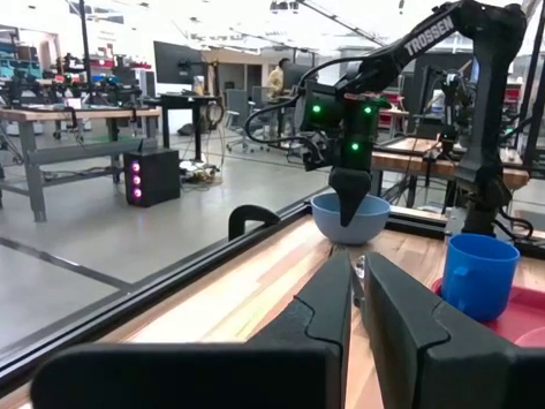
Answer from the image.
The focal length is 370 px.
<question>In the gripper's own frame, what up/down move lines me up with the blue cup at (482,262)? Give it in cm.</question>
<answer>down 15.8</answer>
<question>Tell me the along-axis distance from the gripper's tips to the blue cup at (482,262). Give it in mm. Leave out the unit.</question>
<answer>299</answer>
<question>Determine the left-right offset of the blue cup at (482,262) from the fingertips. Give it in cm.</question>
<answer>right 17.3</answer>
